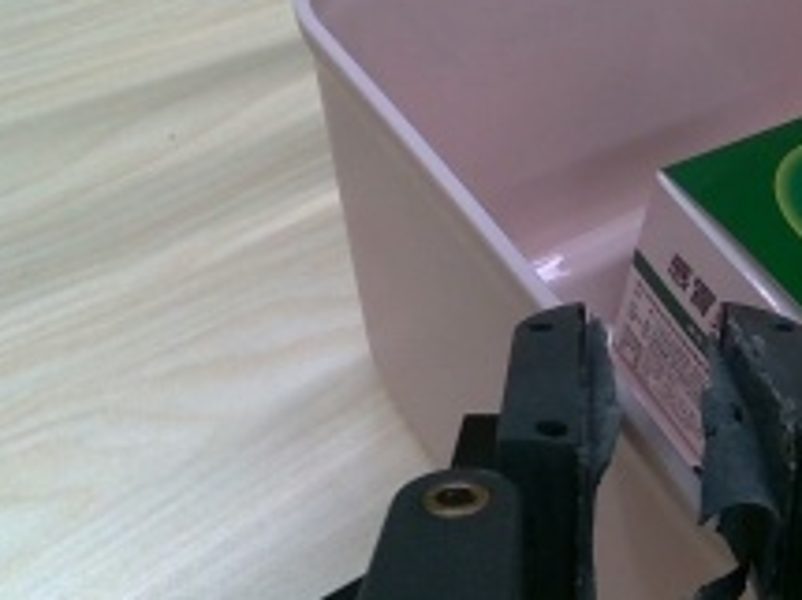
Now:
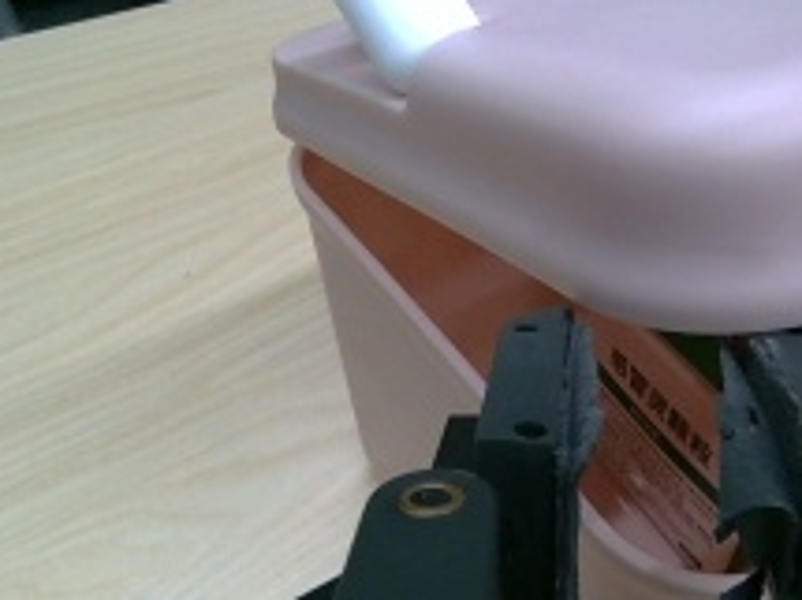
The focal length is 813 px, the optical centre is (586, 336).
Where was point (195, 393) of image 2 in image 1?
[179, 274]
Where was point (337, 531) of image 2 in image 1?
[337, 444]
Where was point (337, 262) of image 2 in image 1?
[352, 130]
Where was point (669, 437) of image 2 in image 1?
hidden
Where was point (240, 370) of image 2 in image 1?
[231, 251]
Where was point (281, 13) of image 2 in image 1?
out of view
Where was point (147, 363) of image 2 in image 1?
[124, 236]
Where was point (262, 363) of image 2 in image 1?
[257, 244]
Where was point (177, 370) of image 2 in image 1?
[158, 247]
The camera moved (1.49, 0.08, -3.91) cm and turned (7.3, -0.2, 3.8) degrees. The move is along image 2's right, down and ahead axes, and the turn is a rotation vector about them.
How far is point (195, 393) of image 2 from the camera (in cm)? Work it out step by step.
Match in image 1: (179, 274)
Lens distortion: small
With the camera's turn undone = (179, 274) rotated by (-7.3, 0.2, -3.8) degrees = (183, 405)
Shift in x = 183 - 195 = -12 px
Pixels from centre = 183 - 586 = -403 px
Depth = (focal length * move right - pixels from centre * move ahead) / shift = (813 * 1.49 - (-403) * (-3.91)) / (-12) = (1211.37 - 1575.73) / (-12) = -364.36 / (-12) = 30.4 cm
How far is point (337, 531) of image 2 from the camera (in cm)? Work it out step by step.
Match in image 1: (337, 444)
Lens distortion: small
With the camera's turn undone = (337, 444) rotated by (-7.3, 0.2, -3.8) degrees = (345, 568)
Shift in y = 568 - 531 = 37 px
Pixels from centre = 568 - 336 = 232 px
Depth = (focal length * move down - pixels from centre * move ahead) / shift = (813 * 0.08 - 232 * (-3.91)) / 37 = (65.04 - (-907.12)) / 37 = 972.16 / 37 = 26.3 cm
